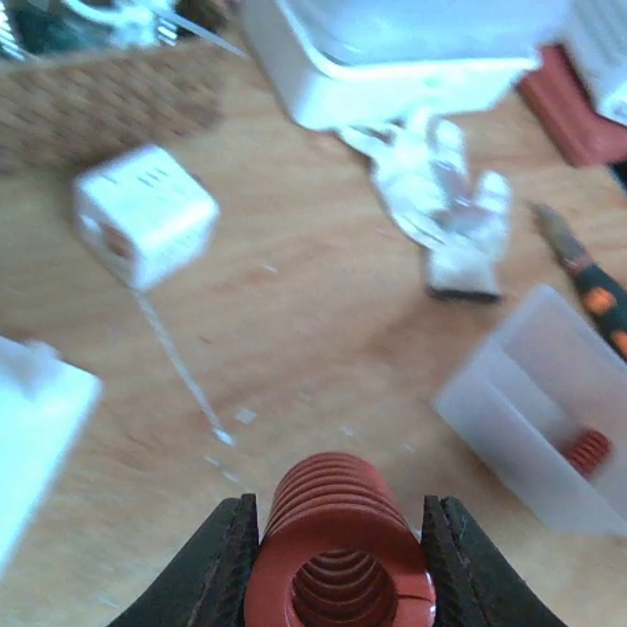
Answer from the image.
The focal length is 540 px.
Q: What's the distance between the white cube at pixel (144, 215) and the white box at pixel (545, 379)? Answer in cm. Number only.
A: 32.3
Q: What's the distance from my viewpoint to the white cube at pixel (144, 215)? Answer in cm. Number only.
A: 29.6
Q: width of the white cube at pixel (144, 215)? Answer in cm. Number only.
A: 7.4
Q: Guess how far the white box at pixel (545, 379) is from the lens. Answer in cm. Number only.
A: 43.0
